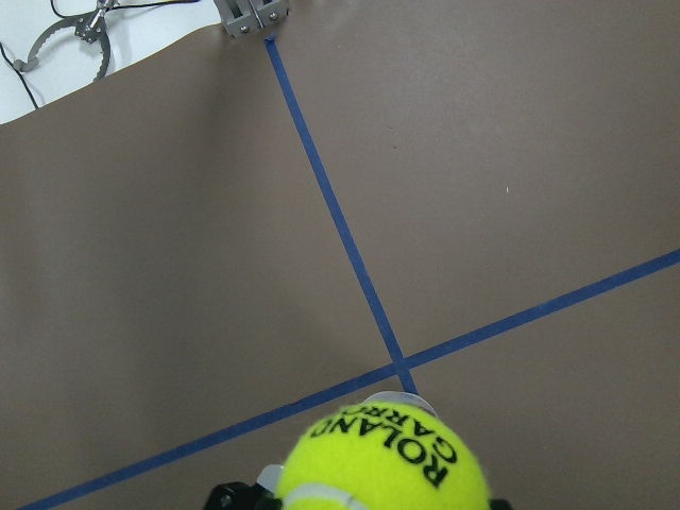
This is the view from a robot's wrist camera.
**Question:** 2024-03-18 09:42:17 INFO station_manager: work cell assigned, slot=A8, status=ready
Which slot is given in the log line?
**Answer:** A8

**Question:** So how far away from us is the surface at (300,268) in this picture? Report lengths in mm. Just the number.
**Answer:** 450

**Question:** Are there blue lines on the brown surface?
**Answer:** Yes, there are.

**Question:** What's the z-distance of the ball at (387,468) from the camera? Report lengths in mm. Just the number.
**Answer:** 137

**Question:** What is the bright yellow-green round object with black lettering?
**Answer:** A tennis ball

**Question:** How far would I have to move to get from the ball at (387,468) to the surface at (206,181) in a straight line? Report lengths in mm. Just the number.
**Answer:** 403

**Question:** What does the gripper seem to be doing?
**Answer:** Holding or picking up a ball

